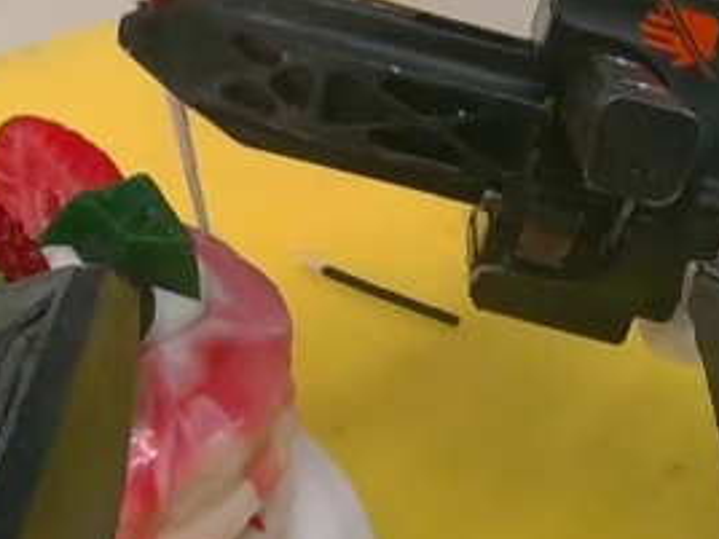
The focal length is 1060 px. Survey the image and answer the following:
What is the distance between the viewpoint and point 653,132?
13.2 cm

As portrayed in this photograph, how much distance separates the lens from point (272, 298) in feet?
0.640

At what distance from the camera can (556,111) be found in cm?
16.5

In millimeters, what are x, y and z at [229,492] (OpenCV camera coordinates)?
(-22, 37, 178)

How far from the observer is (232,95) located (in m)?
0.179

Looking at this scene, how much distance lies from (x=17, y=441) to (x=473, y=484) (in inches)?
7.80

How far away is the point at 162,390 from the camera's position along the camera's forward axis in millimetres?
165

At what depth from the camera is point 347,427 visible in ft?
0.868

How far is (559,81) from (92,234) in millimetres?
78

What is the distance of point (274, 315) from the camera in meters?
0.192

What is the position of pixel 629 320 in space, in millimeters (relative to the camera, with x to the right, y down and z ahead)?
(45, 8, 180)

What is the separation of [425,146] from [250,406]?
0.172 ft

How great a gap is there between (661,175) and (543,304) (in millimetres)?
51

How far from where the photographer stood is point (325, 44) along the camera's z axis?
0.559ft

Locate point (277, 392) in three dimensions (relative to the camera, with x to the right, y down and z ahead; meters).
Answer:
(-0.014, 0.022, 0.188)

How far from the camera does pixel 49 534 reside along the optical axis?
0.215ft

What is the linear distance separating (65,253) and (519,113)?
0.076 metres
